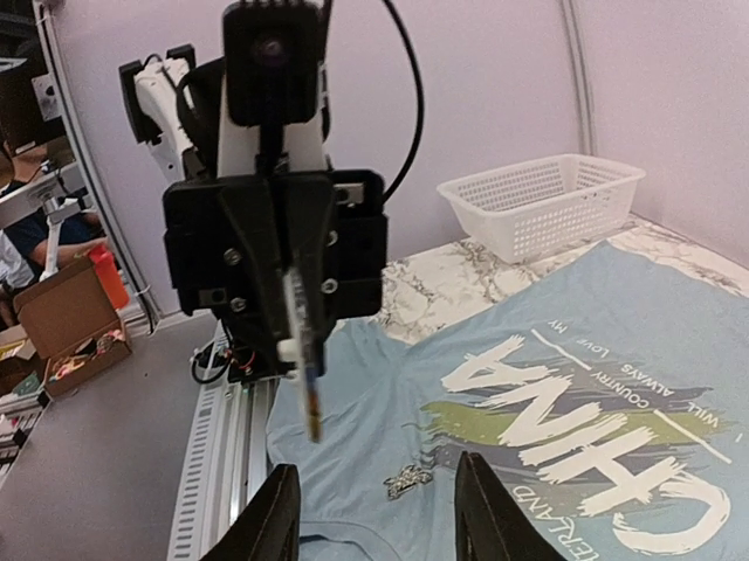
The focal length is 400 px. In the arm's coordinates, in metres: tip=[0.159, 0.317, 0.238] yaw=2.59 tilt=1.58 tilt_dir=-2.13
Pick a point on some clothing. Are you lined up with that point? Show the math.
Clothing: pixel (562, 386)
Going straight down, the gripper lands: below the picture
Gap right in the picture ~ 0.159 m
Gap up in the picture ~ 0.230 m
Picture right, in the arm's axes = (cos(yaw), sin(yaw)) = (cos(2.59), sin(2.59)) = (-0.852, 0.524)
Picture up, in the arm's axes = (-sin(yaw), cos(yaw)) = (-0.524, -0.852)
Move = gap right * picture right + gap up * picture up = 0.159 * (-0.852, 0.524) + 0.230 * (-0.524, -0.852) = (-0.256, -0.113) m
Target = tip + move = (0.159, 0.317) + (-0.256, -0.113) = (-0.097, 0.204) m
Length of the move = sqrt((-0.256)**2 + (-0.113)**2) = 0.280 m
Lined up (within 0.02 m)? 0.280 >= 0.02, so no
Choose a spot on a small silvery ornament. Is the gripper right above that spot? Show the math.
Small silvery ornament: pixel (409, 480)
Going straight down, the gripper lands: below the picture
Gap right in the picture ~ -0.014 m
Gap up in the picture ~ 0.157 m
Picture right, in the arm's axes = (cos(yaw), sin(yaw)) = (cos(2.59), sin(2.59)) = (-0.852, 0.524)
Picture up, in the arm's axes = (-sin(yaw), cos(yaw)) = (-0.524, -0.852)
Move = gap right * picture right + gap up * picture up = -0.014 * (-0.852, 0.524) + 0.157 * (-0.524, -0.852) = (-0.070, -0.141) m
Target = tip + move = (0.159, 0.317) + (-0.070, -0.141) = (0.089, 0.176) m
Length of the move = sqrt((-0.070)**2 + (-0.141)**2) = 0.157 m
Lined up (within 0.02 m)? 0.157 >= 0.02, so no
